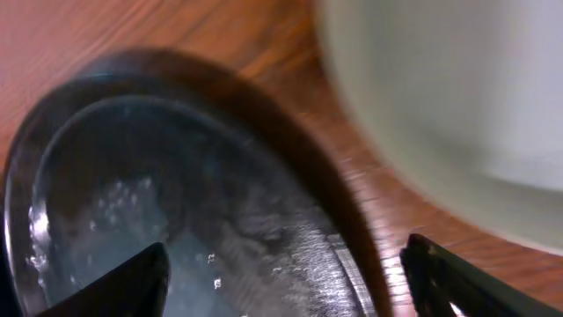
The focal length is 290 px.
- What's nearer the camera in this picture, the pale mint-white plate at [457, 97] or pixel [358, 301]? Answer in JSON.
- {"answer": "pale mint-white plate at [457, 97]"}
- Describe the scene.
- A dark, shiny, round-edged object and a pale, smooth dish-like object sit on a brown wood-grained surface. Two dark, blurry gripper tips reach in from the bottom edge. The view is close up and out of focus.
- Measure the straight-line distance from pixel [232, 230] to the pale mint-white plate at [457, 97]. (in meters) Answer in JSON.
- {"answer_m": 0.140}
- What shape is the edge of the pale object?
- Curved and rounded
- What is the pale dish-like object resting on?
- A brown wood-grained surface
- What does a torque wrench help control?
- How tightly a bolt is turned
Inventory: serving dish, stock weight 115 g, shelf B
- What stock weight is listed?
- The listed stock weight is 115 g.
